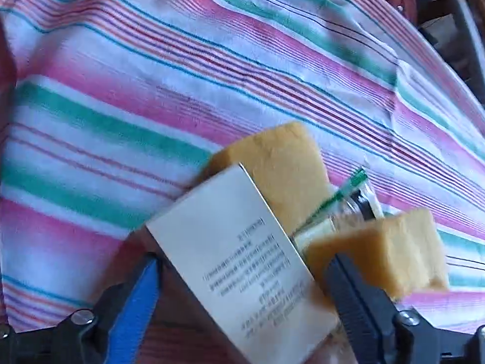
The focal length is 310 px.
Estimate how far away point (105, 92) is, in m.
0.160
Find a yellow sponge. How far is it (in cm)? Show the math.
Position in the image: (282, 160)
Edges: (243, 138), (315, 209)
Size in pixels = √((315 − 243)² + (209 − 138)²) = 101 px
True size ≈ 5.5 cm
Depth = focal length × true size ÷ size in pixels = 310 × 5.5 ÷ 101 = 16.9 cm
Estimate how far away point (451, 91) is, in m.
0.334
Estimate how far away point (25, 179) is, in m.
0.129
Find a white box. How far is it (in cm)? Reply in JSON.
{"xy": [222, 239], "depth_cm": 12.2}
